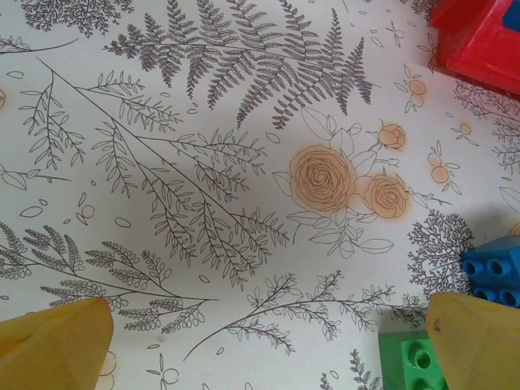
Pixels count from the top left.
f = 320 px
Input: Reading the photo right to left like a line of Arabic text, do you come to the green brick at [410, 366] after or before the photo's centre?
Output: before
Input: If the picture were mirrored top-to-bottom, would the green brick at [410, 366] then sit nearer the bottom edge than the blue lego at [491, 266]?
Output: no
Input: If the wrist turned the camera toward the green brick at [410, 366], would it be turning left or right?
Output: right
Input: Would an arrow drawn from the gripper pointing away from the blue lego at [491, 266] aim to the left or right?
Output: left
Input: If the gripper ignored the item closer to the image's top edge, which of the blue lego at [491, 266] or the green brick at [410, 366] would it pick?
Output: the green brick
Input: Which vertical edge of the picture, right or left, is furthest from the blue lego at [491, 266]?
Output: left
